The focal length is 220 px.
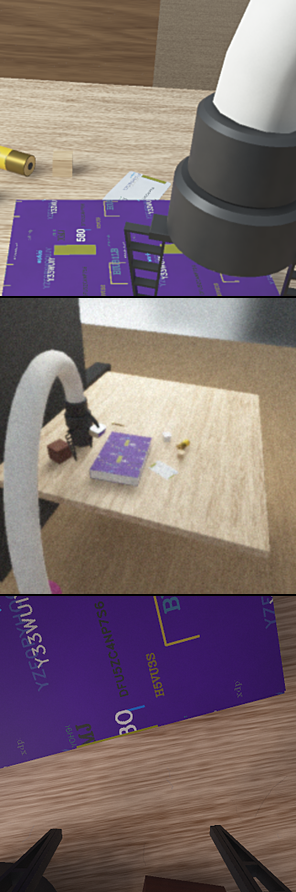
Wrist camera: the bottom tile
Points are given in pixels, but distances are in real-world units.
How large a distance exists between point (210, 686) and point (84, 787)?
0.302 ft

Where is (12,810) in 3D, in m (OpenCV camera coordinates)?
(-0.083, 0.041, 0.136)

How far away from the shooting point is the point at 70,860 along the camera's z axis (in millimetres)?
143

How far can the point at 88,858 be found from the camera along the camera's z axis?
14.3 centimetres

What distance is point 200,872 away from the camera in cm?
14.6

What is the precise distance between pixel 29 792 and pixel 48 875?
5.8 cm

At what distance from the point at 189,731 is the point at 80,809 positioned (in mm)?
82

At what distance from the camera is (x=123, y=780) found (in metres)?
0.134

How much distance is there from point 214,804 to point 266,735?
5.1 centimetres

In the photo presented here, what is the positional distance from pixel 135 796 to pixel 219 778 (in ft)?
0.172

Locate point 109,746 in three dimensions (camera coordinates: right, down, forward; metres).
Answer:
(-0.022, 0.001, 0.130)

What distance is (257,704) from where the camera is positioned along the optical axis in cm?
12.8

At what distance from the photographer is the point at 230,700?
9.2 centimetres

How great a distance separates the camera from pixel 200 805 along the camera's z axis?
13.8 cm

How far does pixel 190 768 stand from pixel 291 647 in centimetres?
8.7

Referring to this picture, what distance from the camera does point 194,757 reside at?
132mm

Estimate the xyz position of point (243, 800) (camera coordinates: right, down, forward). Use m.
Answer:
(0.059, 0.035, 0.138)

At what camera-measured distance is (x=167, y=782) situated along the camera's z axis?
0.135 meters
